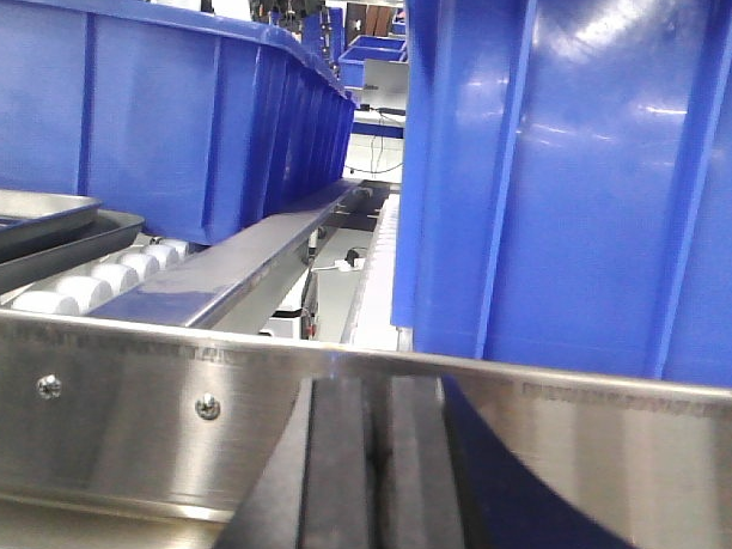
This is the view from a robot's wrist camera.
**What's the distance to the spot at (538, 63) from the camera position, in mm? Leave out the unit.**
190

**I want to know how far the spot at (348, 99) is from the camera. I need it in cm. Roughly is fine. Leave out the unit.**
85

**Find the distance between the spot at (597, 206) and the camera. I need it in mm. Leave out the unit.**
210

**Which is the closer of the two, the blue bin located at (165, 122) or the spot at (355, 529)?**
spot at (355, 529)

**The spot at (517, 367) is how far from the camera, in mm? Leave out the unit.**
215

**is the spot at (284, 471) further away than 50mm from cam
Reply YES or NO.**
YES

